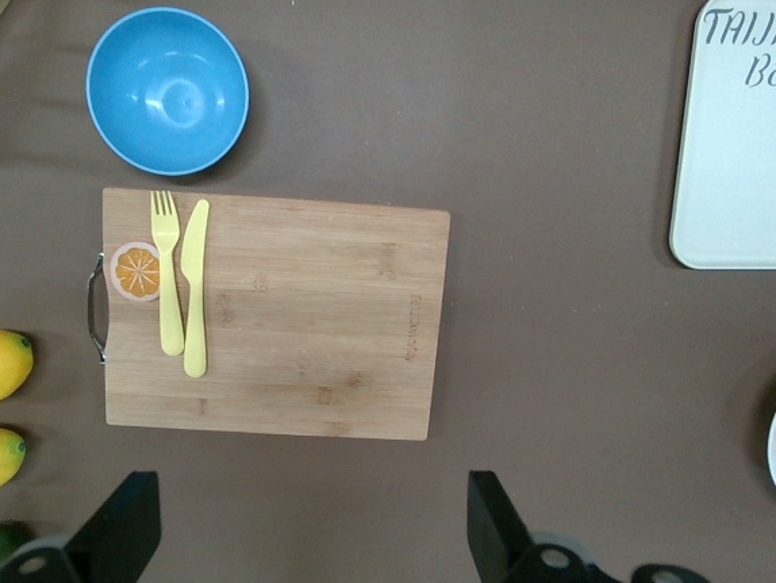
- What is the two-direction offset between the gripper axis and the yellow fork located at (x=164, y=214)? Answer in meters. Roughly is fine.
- 0.16 m left, then 0.10 m up.
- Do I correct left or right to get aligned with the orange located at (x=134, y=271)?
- Left.
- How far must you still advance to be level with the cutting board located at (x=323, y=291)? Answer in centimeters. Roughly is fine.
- 35 cm.
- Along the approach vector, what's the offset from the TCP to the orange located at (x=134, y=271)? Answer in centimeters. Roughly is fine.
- 34 cm.
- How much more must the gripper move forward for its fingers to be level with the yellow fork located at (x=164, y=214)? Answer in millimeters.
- 333 mm.
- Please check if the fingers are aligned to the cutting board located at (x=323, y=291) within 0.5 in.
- No.
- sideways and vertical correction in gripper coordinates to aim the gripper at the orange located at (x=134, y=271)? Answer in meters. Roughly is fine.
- 0.19 m left, then 0.05 m up.
